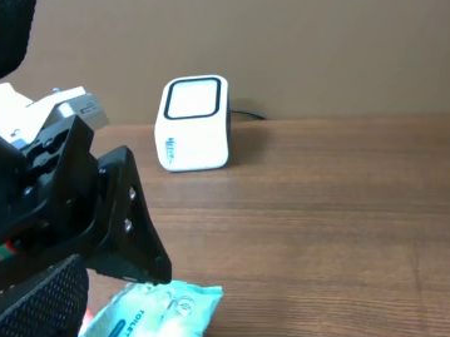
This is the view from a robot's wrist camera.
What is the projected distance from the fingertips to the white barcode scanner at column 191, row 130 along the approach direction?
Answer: 15.0 in
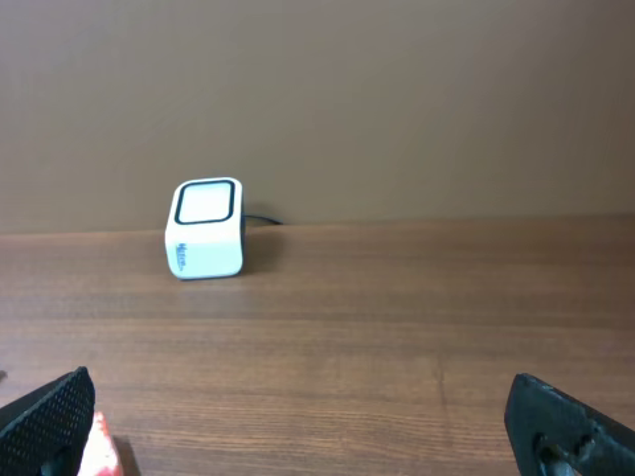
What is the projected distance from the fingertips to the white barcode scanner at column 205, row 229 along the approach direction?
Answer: 15.3 in
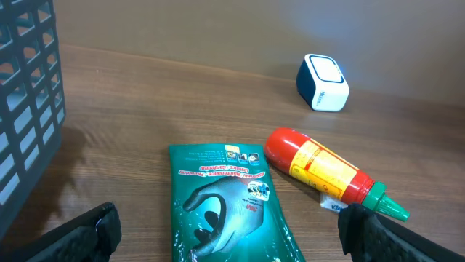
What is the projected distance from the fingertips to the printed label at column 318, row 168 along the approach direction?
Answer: 6.9 in
